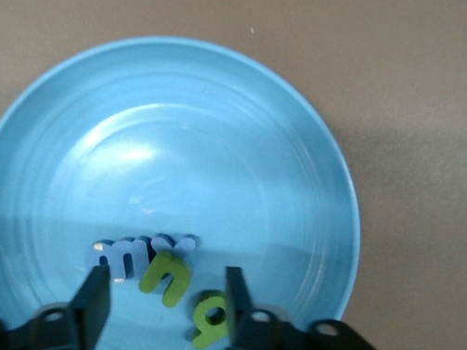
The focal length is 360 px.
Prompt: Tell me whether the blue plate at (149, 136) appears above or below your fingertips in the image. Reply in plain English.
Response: The blue plate at (149, 136) appears above the fingertips in the image.

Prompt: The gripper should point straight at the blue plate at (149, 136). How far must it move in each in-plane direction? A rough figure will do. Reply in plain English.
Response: Move 11 millimetres left and 73 millimetres up to align with the blue plate.

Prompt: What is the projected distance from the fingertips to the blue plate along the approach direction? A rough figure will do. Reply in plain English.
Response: Estimated 40 millimetres.

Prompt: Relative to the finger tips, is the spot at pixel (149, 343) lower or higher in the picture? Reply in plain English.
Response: In the picture, the spot at pixel (149, 343) appears lower than the finger tips.

